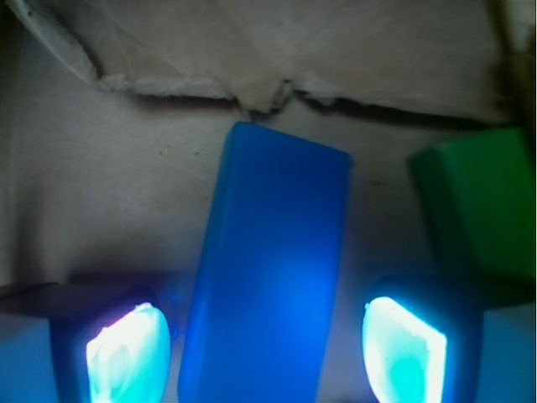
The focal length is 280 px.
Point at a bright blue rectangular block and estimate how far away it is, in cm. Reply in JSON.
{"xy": [265, 291], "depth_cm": 5.7}
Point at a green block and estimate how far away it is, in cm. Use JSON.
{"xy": [474, 180], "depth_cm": 6.8}
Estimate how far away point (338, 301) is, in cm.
7.6
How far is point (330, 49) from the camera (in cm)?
7.7
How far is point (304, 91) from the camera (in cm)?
7.2
